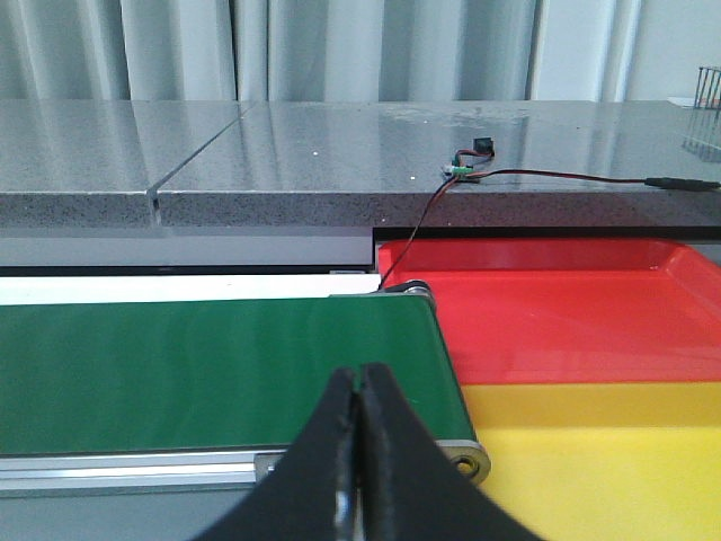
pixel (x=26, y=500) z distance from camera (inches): 10.9
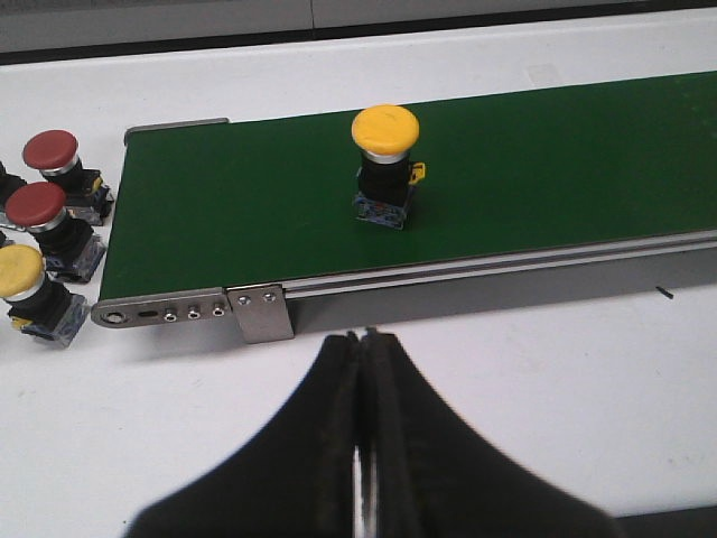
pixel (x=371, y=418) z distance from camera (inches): 3.9
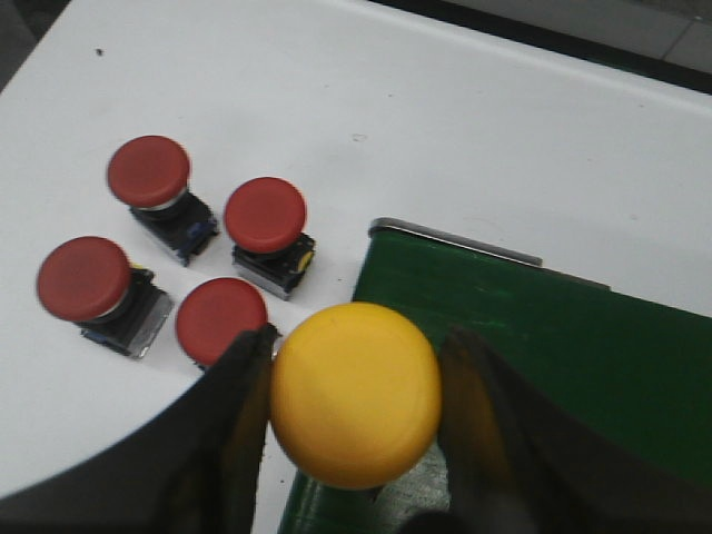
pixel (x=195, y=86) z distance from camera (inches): 14.6
